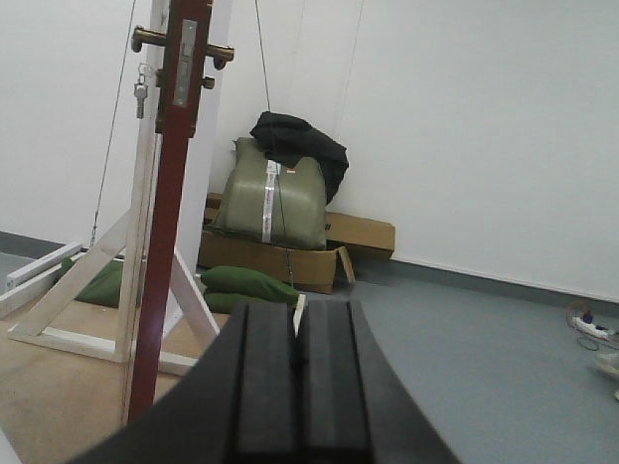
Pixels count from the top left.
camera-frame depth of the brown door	0.91 meters
